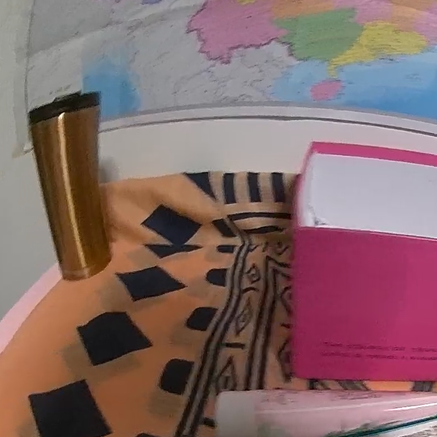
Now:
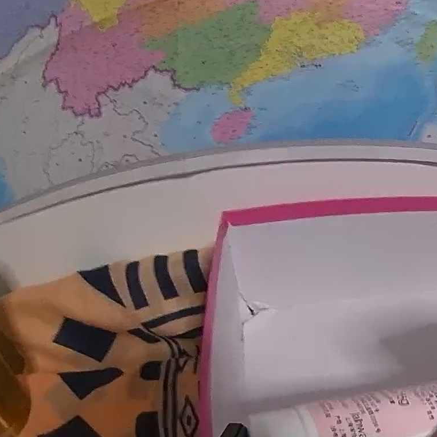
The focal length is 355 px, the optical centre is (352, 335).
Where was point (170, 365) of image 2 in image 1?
[242, 248]
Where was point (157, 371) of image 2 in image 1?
[232, 249]
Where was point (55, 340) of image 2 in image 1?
[144, 222]
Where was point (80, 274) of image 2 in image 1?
[184, 174]
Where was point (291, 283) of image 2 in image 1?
[350, 206]
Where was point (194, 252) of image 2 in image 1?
[280, 174]
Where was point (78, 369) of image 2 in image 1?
[161, 243]
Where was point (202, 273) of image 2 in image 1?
[284, 188]
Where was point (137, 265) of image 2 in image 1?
[233, 175]
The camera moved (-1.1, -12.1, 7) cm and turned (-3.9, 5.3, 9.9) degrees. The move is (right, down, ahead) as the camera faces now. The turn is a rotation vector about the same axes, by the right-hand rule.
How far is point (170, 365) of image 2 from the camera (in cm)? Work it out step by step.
In image 1: (242, 248)
Lens distortion: too large to triangulate
Estimated depth ≈ 27.6 cm
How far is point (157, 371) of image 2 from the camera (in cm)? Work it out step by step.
In image 1: (232, 249)
Lens distortion: too large to triangulate
Estimated depth ≈ 27.1 cm
